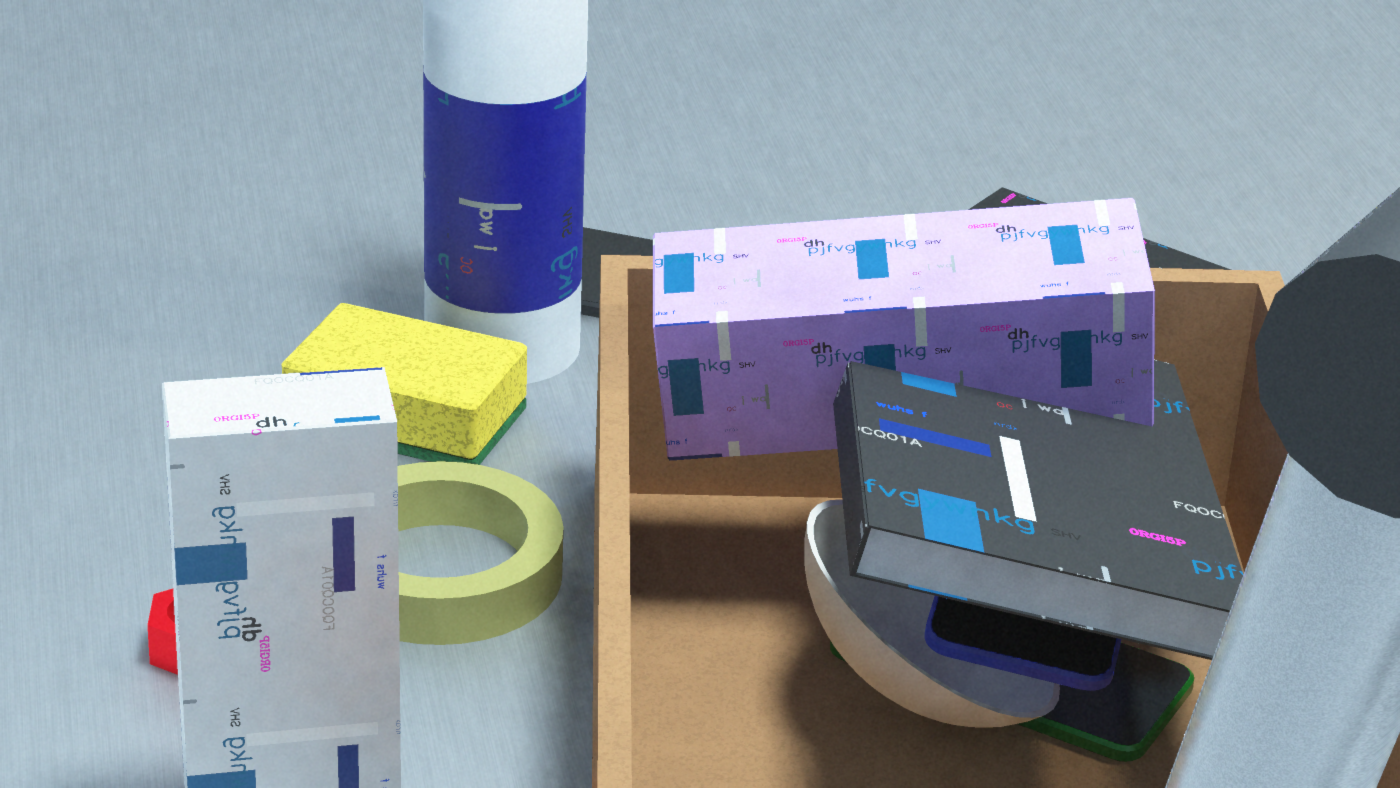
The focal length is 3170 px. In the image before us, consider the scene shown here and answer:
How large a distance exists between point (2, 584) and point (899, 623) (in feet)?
1.267

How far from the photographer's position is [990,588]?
1.174 m

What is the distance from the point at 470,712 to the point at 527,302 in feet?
0.872

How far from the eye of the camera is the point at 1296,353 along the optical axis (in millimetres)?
628

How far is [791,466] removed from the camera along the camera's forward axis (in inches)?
56.50

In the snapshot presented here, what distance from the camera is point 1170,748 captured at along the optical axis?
1.294 metres

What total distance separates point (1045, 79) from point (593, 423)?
468 mm

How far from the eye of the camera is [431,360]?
1471 mm

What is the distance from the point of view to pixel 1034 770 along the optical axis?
1278mm

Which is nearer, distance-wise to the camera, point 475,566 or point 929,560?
point 929,560

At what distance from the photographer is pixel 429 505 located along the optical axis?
1.411 m

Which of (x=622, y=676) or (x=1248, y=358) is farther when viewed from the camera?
(x=1248, y=358)

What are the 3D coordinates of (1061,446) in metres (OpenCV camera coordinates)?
(0.145, 0.021, 1.268)

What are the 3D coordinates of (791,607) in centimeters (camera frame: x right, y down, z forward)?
(4.0, 9.2, 136.9)

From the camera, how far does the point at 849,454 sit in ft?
4.044

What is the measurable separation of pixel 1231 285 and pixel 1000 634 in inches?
9.03

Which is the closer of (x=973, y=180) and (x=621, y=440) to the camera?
(x=621, y=440)

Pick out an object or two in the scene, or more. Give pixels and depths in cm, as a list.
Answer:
- box (901, 310): 127.4 cm
- sponge (427, 378): 145.7 cm
